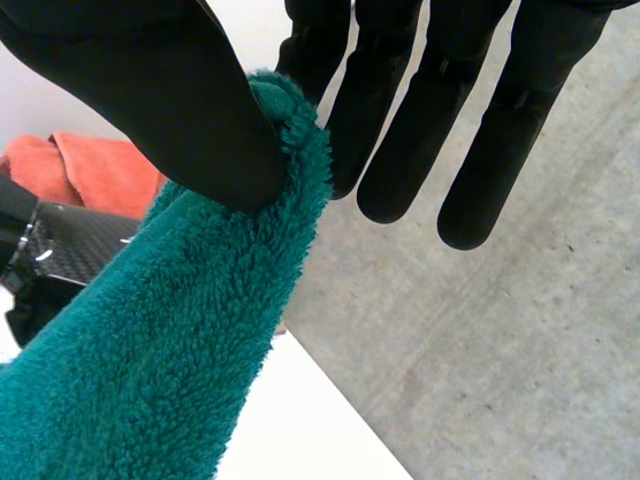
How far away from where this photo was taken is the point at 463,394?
27.49 inches

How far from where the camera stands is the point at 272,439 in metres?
0.567

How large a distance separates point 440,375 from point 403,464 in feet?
0.508

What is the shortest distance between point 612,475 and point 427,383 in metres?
0.266

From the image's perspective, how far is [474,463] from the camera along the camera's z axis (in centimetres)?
67.1

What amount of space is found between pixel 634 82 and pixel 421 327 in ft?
1.604

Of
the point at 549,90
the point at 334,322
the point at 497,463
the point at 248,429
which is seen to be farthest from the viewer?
the point at 334,322

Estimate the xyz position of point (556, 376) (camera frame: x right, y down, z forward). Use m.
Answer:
(0.335, 0.194, 0.635)

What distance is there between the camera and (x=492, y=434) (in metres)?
0.665

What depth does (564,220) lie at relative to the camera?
26.28 inches

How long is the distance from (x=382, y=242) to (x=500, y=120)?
0.707 meters

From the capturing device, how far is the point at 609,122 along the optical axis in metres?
0.660

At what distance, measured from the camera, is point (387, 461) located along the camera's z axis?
70.7 cm

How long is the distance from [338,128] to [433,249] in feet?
2.177

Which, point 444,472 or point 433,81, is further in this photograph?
point 444,472

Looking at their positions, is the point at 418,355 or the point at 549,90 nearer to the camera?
the point at 549,90

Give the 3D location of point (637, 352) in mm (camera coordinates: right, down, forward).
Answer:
(419, 149, 590)

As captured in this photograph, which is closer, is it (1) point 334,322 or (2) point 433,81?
(2) point 433,81

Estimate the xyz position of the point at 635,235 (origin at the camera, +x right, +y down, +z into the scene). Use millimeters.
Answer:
(437, -6, 615)

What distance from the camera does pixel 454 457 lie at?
0.688 metres

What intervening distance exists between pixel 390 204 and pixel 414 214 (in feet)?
2.244

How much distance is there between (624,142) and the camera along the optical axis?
644mm

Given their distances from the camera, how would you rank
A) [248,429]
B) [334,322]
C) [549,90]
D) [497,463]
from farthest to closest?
[334,322] > [497,463] > [248,429] > [549,90]
